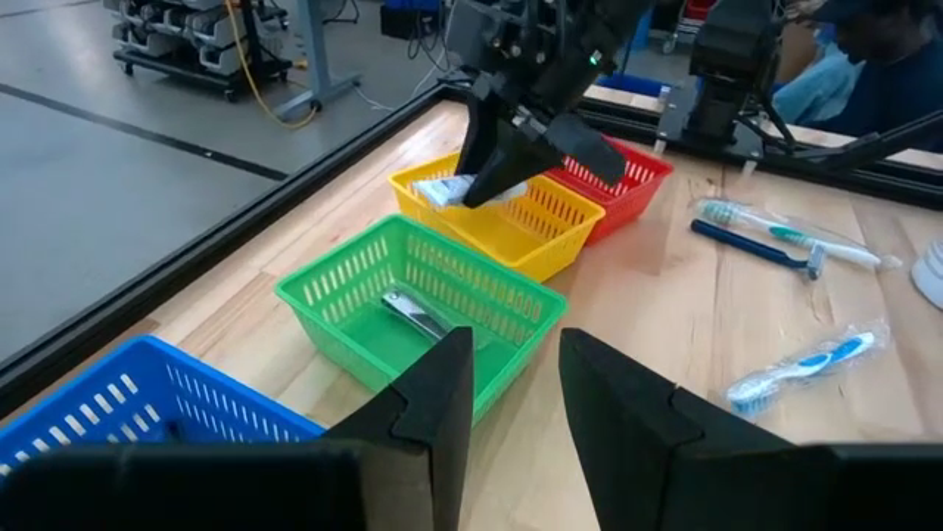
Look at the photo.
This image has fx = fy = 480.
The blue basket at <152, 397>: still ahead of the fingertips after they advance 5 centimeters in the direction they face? Yes.
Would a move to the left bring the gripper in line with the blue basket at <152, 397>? Yes.
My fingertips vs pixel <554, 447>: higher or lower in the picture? Higher.
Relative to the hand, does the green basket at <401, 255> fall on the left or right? left
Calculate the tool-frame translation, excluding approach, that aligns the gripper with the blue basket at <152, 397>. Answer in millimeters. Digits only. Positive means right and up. (-191, -101)
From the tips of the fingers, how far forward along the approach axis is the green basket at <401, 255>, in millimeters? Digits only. 255
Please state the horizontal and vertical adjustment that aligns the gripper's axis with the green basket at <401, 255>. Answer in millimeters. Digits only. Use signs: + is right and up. (-68, -61)
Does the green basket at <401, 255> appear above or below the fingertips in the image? Above.
